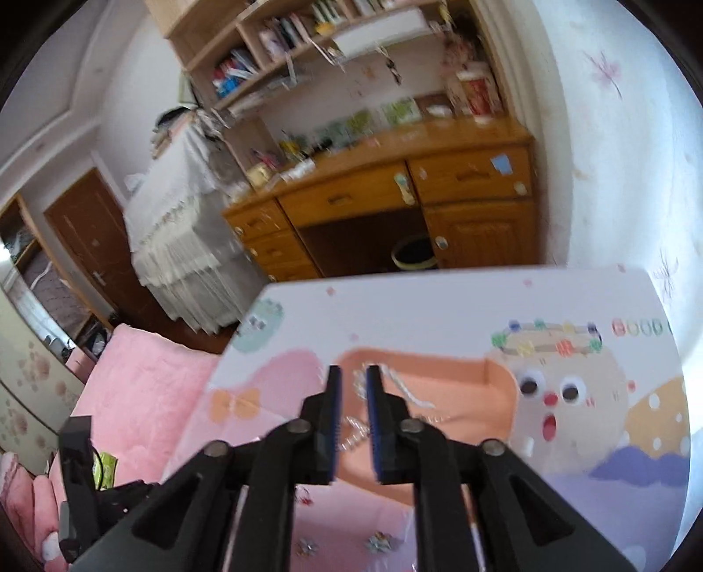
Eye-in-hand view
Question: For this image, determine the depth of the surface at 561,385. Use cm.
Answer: The surface at 561,385 sits about 18.9 cm away.

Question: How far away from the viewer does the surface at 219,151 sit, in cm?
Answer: Close to 104.9 cm.

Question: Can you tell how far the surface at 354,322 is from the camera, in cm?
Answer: It's about 36.3 cm away.

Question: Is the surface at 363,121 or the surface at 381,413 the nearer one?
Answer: Pretty sure it's the surface at 381,413.

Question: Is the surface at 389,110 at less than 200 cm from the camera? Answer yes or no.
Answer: Yes

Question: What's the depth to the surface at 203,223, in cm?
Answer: I'd estimate 109.1 cm.

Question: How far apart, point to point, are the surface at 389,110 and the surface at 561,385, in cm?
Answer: Roughly 121.6 cm.

